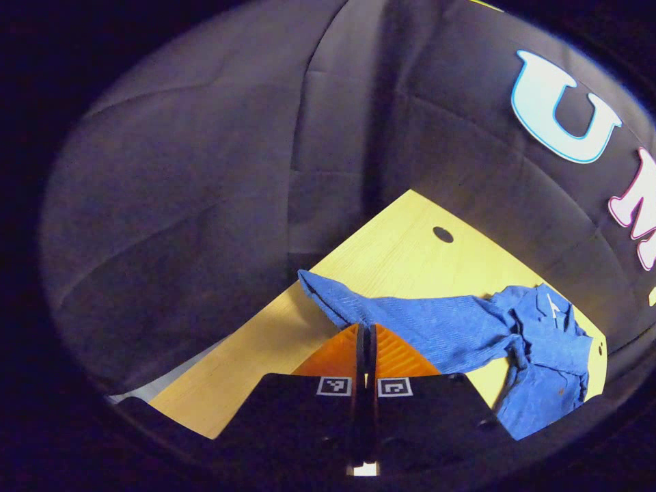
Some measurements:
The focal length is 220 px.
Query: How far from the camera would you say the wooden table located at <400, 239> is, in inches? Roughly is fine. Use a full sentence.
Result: From where the picture was taken, the wooden table located at <400, 239> is about 16 inches away.
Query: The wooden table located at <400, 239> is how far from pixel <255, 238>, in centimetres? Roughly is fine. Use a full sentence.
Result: The real-world distance between pixel <255, 238> and the wooden table located at <400, 239> is approximately 47 centimetres.
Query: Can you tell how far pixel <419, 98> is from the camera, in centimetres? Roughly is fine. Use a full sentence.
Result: Relative to the camera, pixel <419, 98> sits at a depth of 38 centimetres.
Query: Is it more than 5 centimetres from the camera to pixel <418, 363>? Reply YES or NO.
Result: YES
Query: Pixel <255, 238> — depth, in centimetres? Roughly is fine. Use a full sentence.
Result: Pixel <255, 238> lies at roughly 69 centimetres from the camera.
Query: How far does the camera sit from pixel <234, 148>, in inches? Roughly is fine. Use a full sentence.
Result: Pixel <234, 148> appears at a camera distance of 17 inches.
